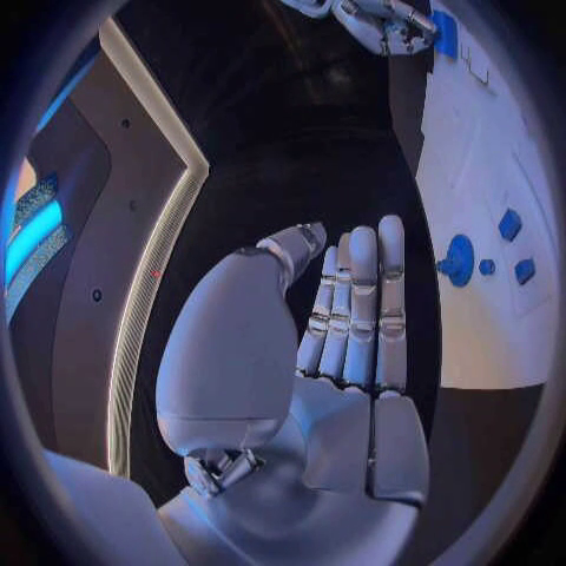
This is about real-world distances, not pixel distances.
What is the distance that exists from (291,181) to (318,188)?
19.0 cm

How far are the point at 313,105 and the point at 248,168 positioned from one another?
61.3 centimetres

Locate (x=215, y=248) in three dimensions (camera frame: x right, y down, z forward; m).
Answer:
(-0.466, -0.186, 0.997)

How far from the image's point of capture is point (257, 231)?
0.878 metres

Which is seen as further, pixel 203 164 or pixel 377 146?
pixel 203 164

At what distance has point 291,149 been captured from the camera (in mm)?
969

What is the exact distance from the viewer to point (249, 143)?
1168 mm

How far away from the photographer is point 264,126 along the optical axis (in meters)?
1.012

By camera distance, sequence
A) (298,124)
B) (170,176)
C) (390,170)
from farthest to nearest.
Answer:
(170,176) > (298,124) > (390,170)

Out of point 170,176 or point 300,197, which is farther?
point 170,176

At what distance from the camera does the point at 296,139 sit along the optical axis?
98.7 cm

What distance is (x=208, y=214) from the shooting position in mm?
1166

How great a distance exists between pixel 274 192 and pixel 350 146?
524mm

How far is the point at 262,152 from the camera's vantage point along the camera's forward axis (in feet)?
3.626

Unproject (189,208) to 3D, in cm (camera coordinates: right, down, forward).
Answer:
(-96.1, -60.2, 136.9)

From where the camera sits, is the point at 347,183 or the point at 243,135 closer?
the point at 347,183

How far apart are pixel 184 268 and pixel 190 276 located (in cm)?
12.9

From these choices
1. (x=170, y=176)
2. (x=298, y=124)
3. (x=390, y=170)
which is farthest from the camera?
(x=170, y=176)

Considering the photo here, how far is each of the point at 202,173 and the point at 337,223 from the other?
5.080ft

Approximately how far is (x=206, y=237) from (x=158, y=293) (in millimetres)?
680

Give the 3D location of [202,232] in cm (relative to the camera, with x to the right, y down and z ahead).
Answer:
(-64.3, -31.2, 112.3)

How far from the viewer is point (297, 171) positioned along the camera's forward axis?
0.884 meters

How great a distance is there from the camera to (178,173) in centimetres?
130.7
